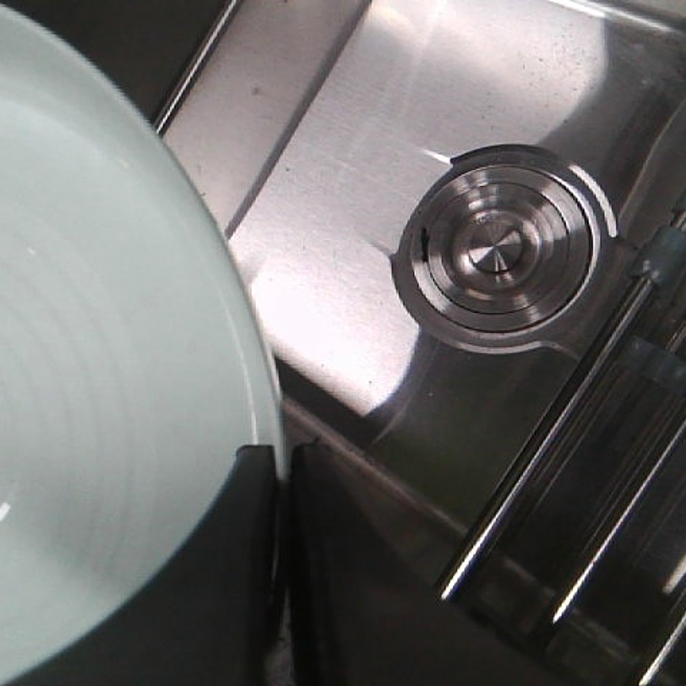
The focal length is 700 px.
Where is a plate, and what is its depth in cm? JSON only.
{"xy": [53, 379], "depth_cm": 14.3}
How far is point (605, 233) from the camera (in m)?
0.431
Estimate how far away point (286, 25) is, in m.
0.531
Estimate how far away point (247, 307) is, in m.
0.125
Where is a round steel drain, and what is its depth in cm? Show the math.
Pixel: (502, 239)
Edge pixels: (449, 340), (550, 155)
Span in pixels = √((550 − 449)² + (340 − 155)²) = 211 px
Real span ≈ 13.3 cm
Distance from the camera = focal length × real span ÷ span in pixels = 700 × 13.3 ÷ 211 = 44.1 cm
